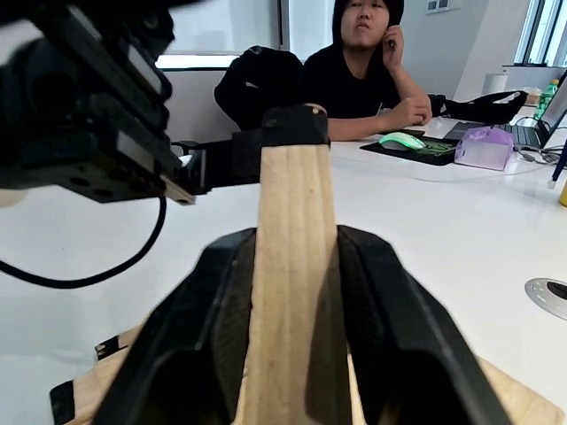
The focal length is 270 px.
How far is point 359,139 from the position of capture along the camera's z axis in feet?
2.797

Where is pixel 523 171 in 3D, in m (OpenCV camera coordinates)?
(0.504, -0.116, 0.573)

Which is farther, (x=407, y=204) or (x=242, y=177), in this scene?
(x=407, y=204)

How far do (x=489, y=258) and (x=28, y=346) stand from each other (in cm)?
44.9

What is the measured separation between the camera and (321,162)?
0.109 m

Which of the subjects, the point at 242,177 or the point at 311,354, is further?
the point at 242,177

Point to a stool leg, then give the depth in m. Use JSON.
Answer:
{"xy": [292, 266], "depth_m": 0.088}

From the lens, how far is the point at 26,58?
0.085m

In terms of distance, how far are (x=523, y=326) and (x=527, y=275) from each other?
82 millimetres

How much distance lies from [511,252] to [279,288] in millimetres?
349

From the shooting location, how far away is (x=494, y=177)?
0.542 m

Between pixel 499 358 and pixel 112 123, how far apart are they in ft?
0.901

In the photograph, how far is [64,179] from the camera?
0.095 metres

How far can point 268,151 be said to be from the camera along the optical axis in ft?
0.378

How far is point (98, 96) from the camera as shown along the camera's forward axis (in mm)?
90

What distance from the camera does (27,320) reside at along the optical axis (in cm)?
23.3

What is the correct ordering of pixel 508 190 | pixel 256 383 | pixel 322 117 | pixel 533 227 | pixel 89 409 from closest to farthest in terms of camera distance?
pixel 256 383, pixel 322 117, pixel 89 409, pixel 533 227, pixel 508 190

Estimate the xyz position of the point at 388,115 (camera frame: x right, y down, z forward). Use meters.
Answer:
(0.300, -0.327, 0.801)
